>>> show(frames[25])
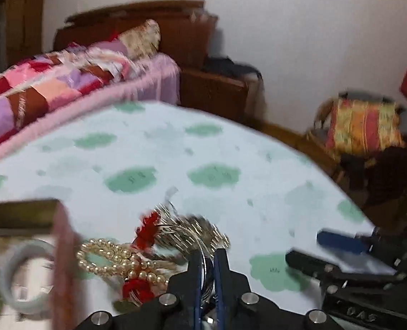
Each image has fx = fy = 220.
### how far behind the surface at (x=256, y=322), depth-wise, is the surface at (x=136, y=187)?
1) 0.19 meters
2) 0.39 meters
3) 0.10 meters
1) 0.19 meters

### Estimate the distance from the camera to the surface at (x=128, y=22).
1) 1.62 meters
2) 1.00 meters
1) 1.62 meters

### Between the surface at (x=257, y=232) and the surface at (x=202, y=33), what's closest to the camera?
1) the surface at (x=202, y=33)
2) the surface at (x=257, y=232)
2) the surface at (x=257, y=232)

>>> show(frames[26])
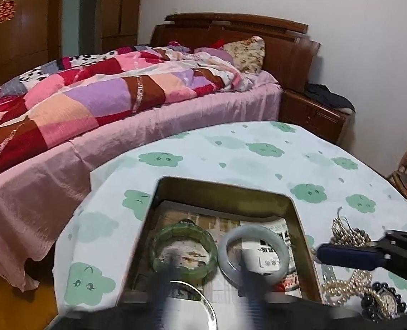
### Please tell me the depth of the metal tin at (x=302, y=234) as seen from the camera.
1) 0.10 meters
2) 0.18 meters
2) 0.18 meters

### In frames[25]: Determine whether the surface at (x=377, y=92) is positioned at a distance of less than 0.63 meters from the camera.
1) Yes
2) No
2) No

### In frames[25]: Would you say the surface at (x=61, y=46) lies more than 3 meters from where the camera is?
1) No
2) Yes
1) No

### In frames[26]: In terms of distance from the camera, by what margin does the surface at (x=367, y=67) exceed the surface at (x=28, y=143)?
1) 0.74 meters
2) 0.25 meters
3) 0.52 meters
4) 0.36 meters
1) 0.74 meters

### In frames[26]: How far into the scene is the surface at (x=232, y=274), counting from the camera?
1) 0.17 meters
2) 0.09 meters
1) 0.17 meters

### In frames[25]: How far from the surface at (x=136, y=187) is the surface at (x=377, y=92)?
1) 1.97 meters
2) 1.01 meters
1) 1.97 meters

